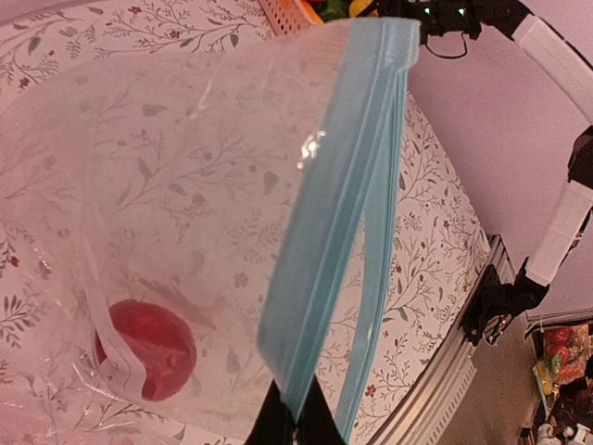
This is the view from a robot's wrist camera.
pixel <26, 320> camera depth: 20 cm
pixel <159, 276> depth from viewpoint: 27 cm
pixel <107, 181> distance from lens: 27 cm
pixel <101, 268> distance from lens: 25 cm
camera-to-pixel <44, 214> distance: 23 cm
